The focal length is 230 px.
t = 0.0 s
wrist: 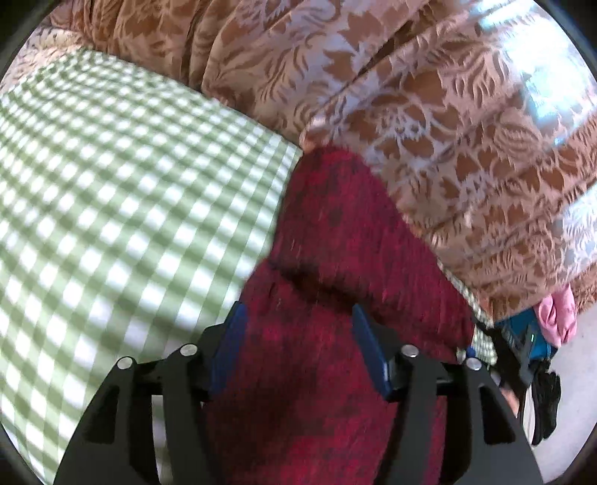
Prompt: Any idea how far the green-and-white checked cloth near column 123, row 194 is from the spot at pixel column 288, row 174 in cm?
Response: ~19.8cm

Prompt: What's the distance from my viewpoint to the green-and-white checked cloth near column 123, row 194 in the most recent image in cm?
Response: ~14.3cm

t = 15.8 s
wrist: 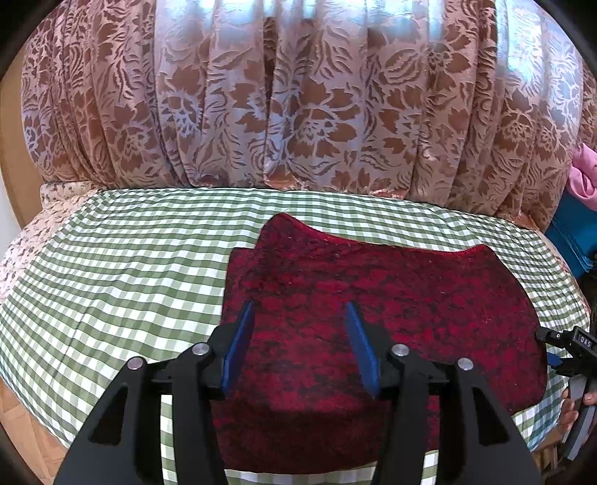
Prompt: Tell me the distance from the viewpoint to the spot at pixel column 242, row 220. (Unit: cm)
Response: ~38.7cm

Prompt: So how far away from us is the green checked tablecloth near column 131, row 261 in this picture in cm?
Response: ~30.0cm

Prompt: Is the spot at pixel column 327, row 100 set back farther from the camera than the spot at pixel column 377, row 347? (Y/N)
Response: Y

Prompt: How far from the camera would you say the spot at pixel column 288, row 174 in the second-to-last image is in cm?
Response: ~28.3cm

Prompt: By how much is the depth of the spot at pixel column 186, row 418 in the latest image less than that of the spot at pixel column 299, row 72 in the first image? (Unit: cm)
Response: 20.3cm

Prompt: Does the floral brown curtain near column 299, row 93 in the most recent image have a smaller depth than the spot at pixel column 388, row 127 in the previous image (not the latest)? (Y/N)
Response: N

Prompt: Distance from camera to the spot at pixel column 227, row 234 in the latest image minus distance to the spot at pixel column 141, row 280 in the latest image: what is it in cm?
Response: ~8.5cm

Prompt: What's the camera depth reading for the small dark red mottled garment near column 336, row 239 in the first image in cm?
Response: ~18.5cm

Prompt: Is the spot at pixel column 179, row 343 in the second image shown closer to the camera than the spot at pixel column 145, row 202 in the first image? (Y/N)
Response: N

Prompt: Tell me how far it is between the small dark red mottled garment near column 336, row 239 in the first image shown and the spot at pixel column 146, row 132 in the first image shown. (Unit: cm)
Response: ~22.5cm

